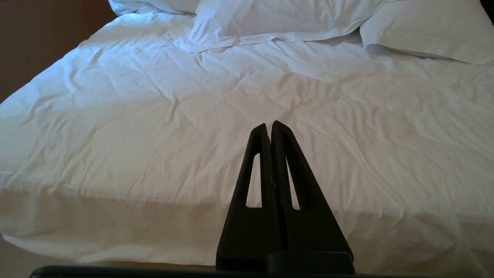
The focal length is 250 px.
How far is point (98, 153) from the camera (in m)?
0.56
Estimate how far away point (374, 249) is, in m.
0.50
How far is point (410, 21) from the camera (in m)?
0.79
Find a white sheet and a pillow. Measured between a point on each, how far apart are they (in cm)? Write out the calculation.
White sheet: at (127, 124), depth: about 62.0 cm
Pillow: at (234, 22), depth: about 93.2 cm
Difference across the image: about 47.2 cm
Depth difference = 93.2 - 62.0 = 31.2 cm
Straight-line distance = sqrt(difference across the image^2 + depth difference^2) = sqrt(47.2^2 + 31.2^2) = 56.6 cm
